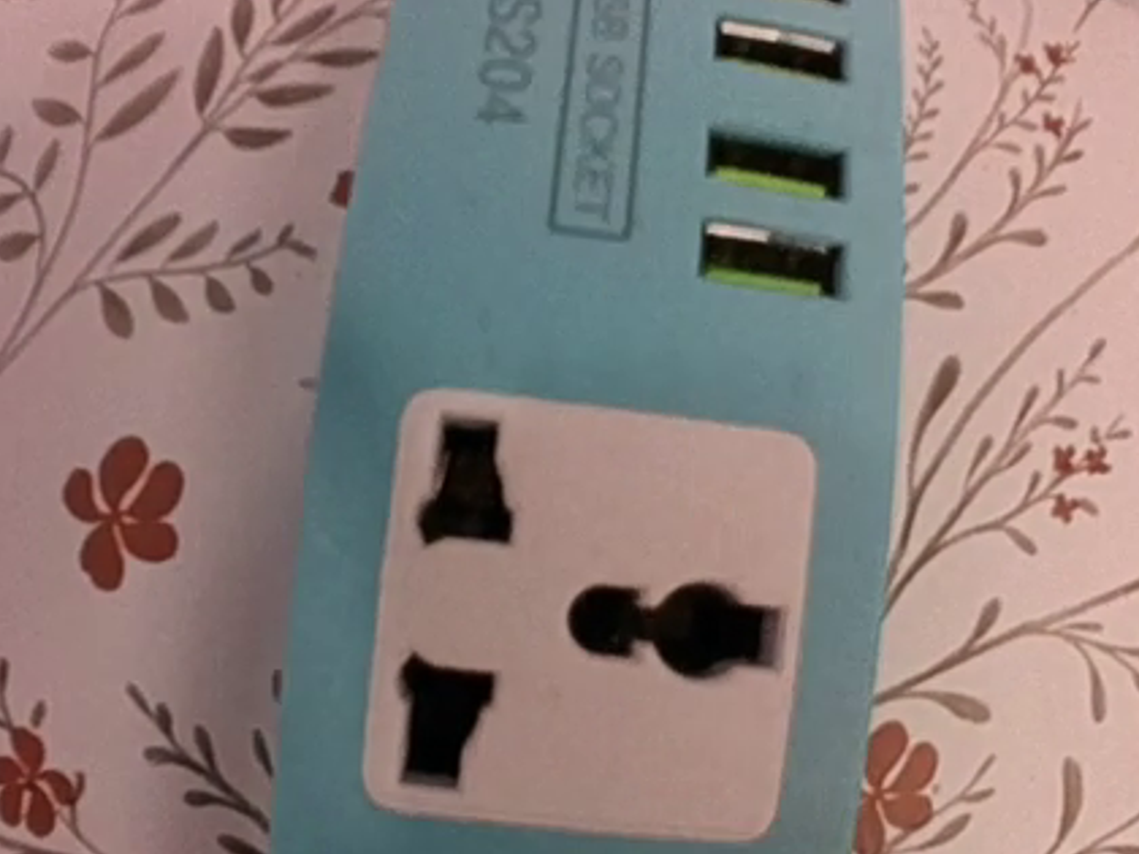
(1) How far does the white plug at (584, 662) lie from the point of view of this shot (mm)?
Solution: Its depth is about 72 mm.
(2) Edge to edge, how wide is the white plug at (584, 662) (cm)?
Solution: 3.4 cm or so.
